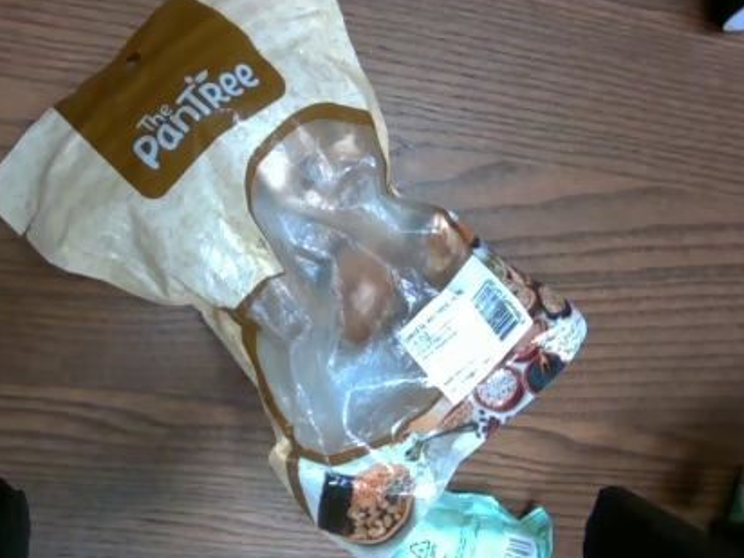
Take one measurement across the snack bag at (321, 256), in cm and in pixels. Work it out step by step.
Real span ≈ 20.8 cm
Opposite edges: (118, 58), (497, 427)
Apparent span = √((497 - 118)² + (427 - 58)²) = 529 px
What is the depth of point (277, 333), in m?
0.22
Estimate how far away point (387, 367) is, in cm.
23.1
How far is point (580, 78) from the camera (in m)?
0.27
